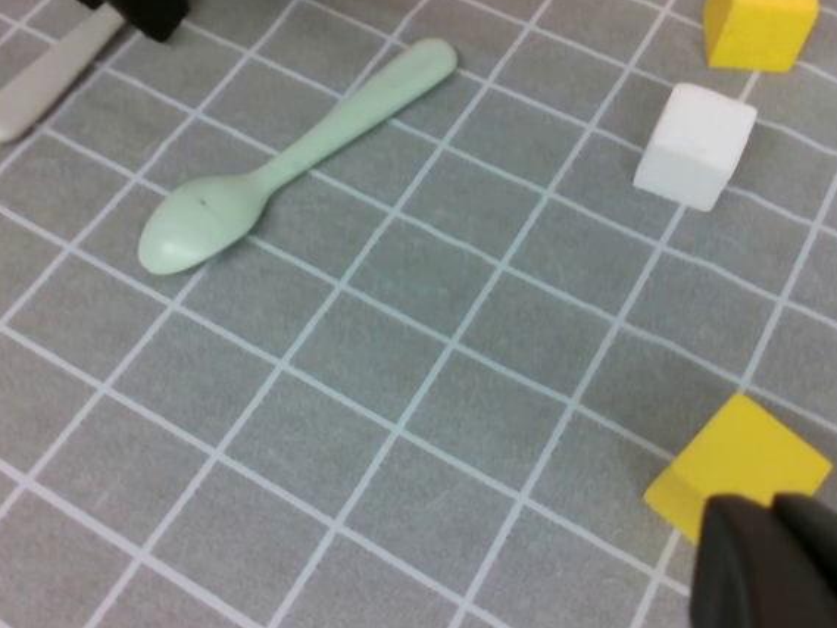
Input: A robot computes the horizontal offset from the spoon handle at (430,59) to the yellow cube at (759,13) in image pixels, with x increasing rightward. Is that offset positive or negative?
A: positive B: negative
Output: A
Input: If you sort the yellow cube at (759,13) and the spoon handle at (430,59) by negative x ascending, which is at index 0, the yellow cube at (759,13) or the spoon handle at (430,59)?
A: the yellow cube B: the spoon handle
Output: A
